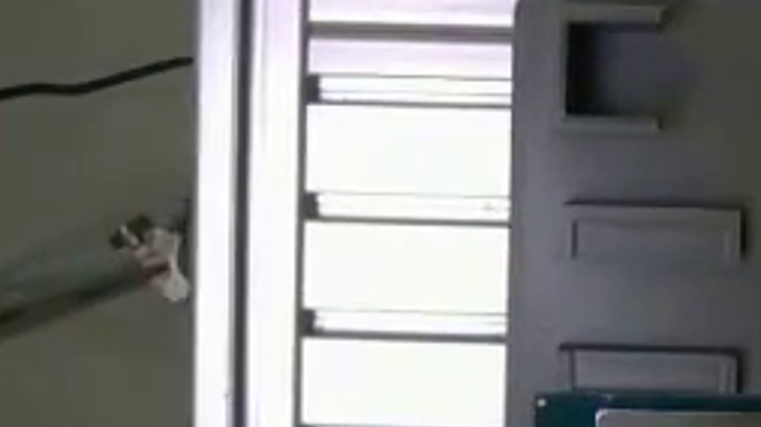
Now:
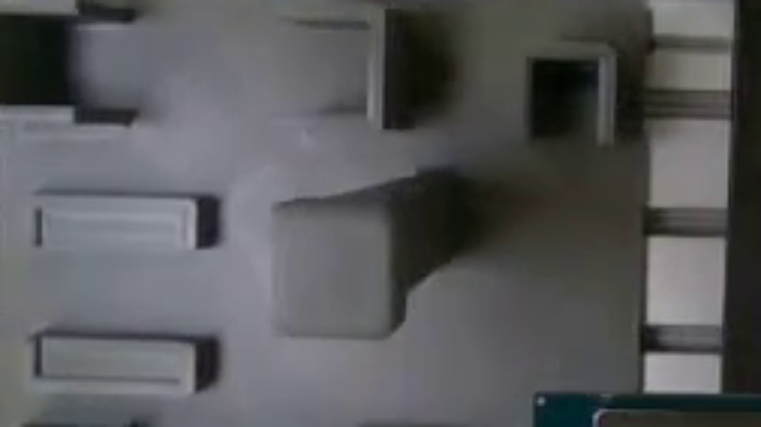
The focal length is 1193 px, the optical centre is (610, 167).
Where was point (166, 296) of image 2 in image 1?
[703, 307]
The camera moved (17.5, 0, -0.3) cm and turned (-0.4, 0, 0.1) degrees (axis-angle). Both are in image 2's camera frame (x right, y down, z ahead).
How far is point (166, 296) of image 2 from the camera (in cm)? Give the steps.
Match in image 1: (703, 307)
Lens distortion: small
Corrected for the turn = (703, 307) rotated by (0.4, 0, -0.1) degrees = (703, 298)
Parallax in x = 703 - 166 = 537 px
Pixels from centre = 703 - 610 = 93 px
Depth = (focal length * move right - pixels from centre * move ahead) / parallax = (1193 * 17.5 - 93 * (-0.3)) / 537 = (20877.5 - (-27.9)) / 537 = 20905.4 / 537 = 38.9 cm
